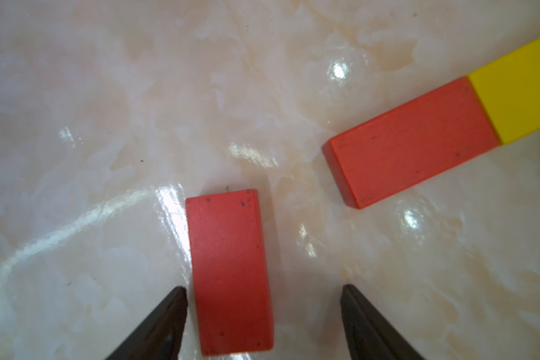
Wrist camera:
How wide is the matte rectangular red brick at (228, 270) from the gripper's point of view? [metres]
0.031 metres

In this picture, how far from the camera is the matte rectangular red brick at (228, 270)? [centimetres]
8.8 centimetres

